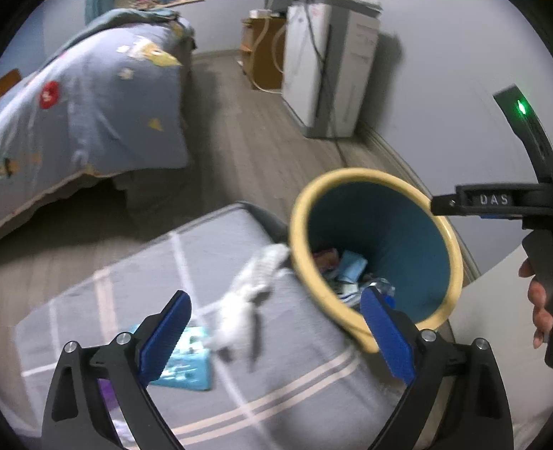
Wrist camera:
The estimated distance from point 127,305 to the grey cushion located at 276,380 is 19.7 cm.
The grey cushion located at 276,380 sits 18.0 cm from the camera.
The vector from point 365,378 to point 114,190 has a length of 87.0 cm.
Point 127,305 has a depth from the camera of 21.2 cm.
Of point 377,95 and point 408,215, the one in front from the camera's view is point 408,215.
